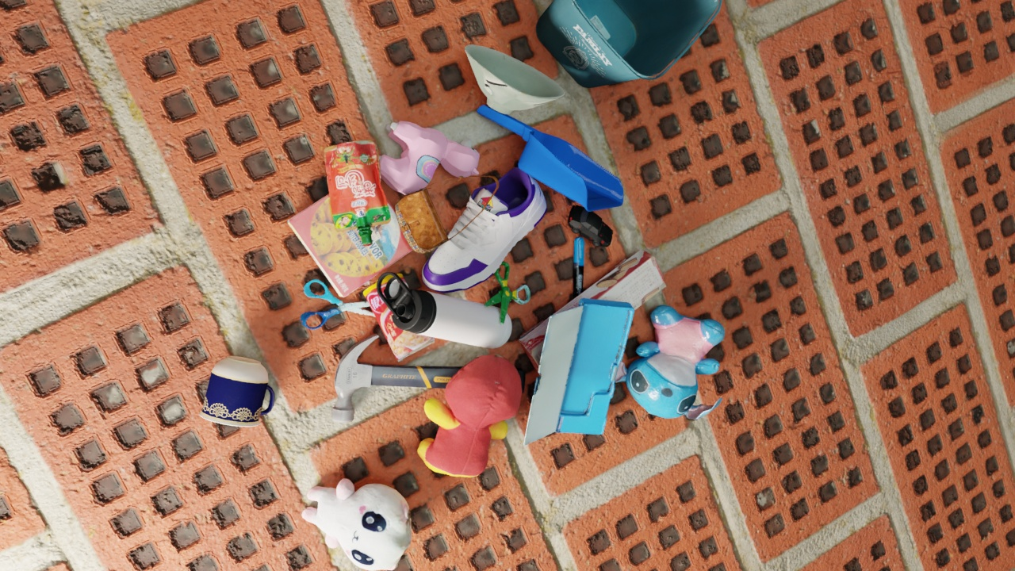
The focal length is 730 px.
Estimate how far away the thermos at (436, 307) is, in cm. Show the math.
Edge pixels: (377, 290), (510, 336)
Physical span parallel to the image plane ≈ 21.5 cm
Apparent span = sqrt((510 - 377)^2 + (336 - 290)^2) = 141 px
Distance from the camera = focal length * physical span / apparent span = 730 * 21.5 / 141 = 111.3 cm
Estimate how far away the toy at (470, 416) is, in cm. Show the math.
Edge pixels: (504, 358), (432, 471)
Physical span parallel to the image plane ≈ 21.2 cm
Apparent span = sqrt((504 - 432)^2 + (471 - 358)^2) = 134 px
Distance from the camera = focal length * physical span / apparent span = 730 * 21.2 / 134 = 115.5 cm
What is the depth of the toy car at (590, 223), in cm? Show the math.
Edge pixels: (569, 212), (612, 239)
Physical span parallel to the image plane ≈ 8.6 cm
Apparent span = sqrt((612 - 569)^2 + (239 - 212)^2) = 51 px
Distance from the camera = focal length * physical span / apparent span = 730 * 8.6 / 51 = 123.1 cm
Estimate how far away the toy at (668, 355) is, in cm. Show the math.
Edge pixels: (669, 305), (669, 418)
Physical span parallel to the image plane ≈ 19.7 cm
Apparent span = 418 - 305 = 113 px
Distance from the camera = focal length * physical span / apparent span = 730 * 19.7 / 113 = 127.3 cm
